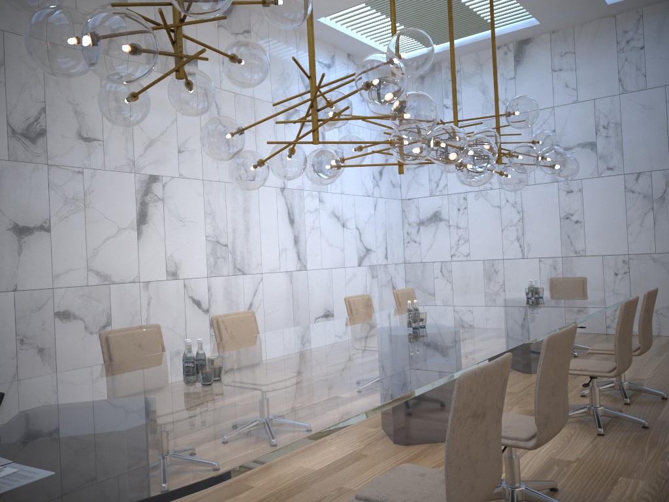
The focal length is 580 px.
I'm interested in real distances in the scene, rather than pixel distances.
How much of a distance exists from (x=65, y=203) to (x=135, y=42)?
4.35 metres

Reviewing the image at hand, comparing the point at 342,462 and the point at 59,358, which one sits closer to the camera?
the point at 342,462

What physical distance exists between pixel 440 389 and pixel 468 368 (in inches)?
59.6

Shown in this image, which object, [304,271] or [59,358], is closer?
[59,358]

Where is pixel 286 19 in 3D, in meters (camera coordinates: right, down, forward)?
(-0.26, -1.26, 3.14)

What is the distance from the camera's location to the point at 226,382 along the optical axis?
284 cm

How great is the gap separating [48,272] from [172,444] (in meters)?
4.57

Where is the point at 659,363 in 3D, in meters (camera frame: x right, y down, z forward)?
(3.80, 1.32, 6.77)

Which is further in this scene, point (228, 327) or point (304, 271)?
point (304, 271)

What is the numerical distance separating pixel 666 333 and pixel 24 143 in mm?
8892

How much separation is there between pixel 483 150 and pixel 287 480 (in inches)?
101

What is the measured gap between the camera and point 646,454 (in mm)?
3880

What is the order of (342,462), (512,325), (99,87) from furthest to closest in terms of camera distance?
1. (99,87)
2. (512,325)
3. (342,462)

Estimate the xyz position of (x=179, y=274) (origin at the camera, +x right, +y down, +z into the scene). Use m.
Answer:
(-1.89, 0.29, 7.08)

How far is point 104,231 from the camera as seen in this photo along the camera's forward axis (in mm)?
6308

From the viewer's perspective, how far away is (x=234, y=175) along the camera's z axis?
396cm

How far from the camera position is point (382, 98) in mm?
3109

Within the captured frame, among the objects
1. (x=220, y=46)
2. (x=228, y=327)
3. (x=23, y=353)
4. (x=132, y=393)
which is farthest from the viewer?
(x=220, y=46)

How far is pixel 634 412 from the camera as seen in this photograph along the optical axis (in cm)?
486

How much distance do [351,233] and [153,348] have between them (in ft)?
20.0

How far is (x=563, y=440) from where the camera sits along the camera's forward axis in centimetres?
425

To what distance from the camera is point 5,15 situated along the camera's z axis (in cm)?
558

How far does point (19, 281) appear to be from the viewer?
5.58 m
